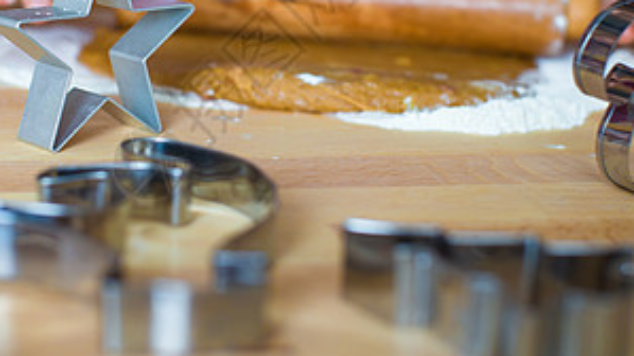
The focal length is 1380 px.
Question: I'd like the distance from the camera to the brown dough patch. In inches, please. Number only.
Answer: 24

Question: Tell me: point (357,20) or the star-shaped cookie cutter seen at (126,54), which is nearer the camera?
Answer: star-shaped cookie cutter seen at (126,54)

Question: Does point (204,83) lie farther from the camera than point (261,240)? Yes or no?
Answer: yes

Question: Please tell me the depth of point (565,219) as seen from the camera. In inches, please. Number only.
Answer: 18

Question: Judging from the image, how far is the star-shaped cookie cutter seen at (126,54) from the brown dough patch seen at (323,73), in inches? Number only.
Answer: 4

